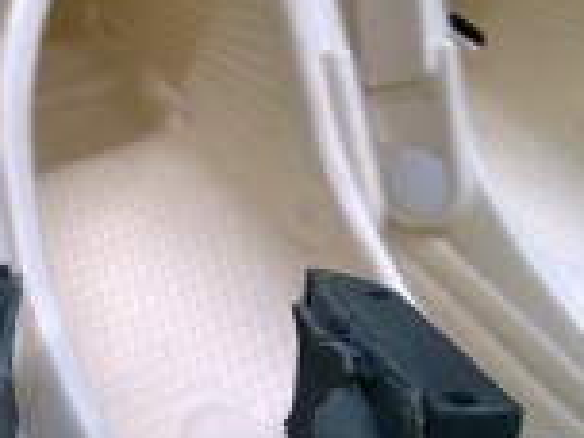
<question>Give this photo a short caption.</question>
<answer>Dark gripper over cream clog-like footwear</answer>
<question>Hey, which is nearer the camera, the plain round rivet seen at (x=420, y=182) or pixel (x=51, y=355)? Format: JSON</question>
<answer>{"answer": "pixel (x=51, y=355)"}</answer>
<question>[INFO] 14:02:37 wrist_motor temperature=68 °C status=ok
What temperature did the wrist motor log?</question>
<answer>68 °C</answer>
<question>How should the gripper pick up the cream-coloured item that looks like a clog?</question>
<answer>Pinch it gently by its raised rim, so the soft-looking material isn't squashed.</answer>
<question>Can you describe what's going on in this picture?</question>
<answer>This is a blurry close-up of cream-coloured items that look like plastic clogs, with textured insides and smooth rims. A strap is held on by a pale round button. Dark gripper fingers with worn surfaces reach in from the bottom of the view.</answer>
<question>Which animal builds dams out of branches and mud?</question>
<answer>The beaver</answer>
